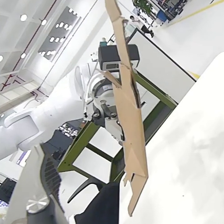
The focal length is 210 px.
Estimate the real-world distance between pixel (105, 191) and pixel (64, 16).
around 6.55 metres
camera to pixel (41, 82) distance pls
around 6.60 metres
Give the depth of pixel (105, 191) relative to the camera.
around 0.80 metres
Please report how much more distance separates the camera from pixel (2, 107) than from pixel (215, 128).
around 5.97 metres
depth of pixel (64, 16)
around 6.51 metres
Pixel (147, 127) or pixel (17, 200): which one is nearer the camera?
pixel (17, 200)
